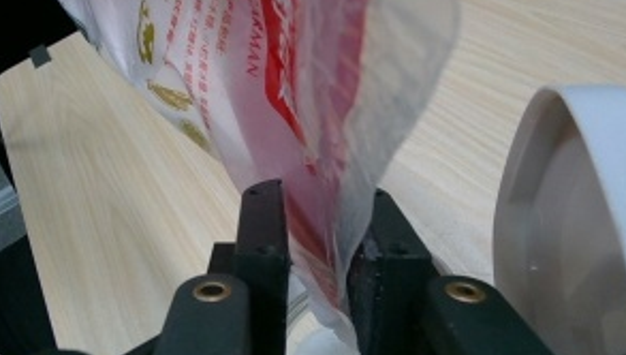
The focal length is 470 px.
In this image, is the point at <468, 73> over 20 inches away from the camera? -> no
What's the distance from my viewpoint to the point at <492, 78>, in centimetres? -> 35.4 centimetres
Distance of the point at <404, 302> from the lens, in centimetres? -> 7.7 centimetres
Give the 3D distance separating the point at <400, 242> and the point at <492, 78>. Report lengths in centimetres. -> 30.9 centimetres
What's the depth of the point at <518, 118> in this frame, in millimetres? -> 325 millimetres
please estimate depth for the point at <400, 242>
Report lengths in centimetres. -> 8.0 centimetres
